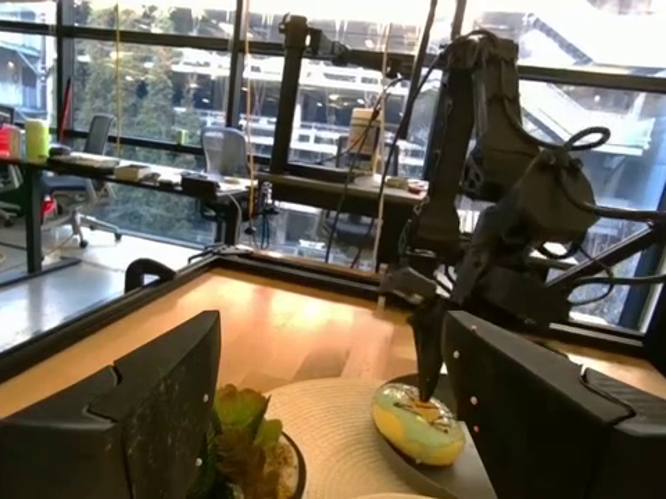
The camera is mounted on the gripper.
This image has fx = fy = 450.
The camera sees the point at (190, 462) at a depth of 3.1 inches.
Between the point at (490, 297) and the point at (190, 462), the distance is 15.4 inches.
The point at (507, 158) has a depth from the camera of 19.1 inches.
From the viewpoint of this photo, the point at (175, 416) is 2.8 inches away.
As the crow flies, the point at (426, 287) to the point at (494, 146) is 7.4 inches.
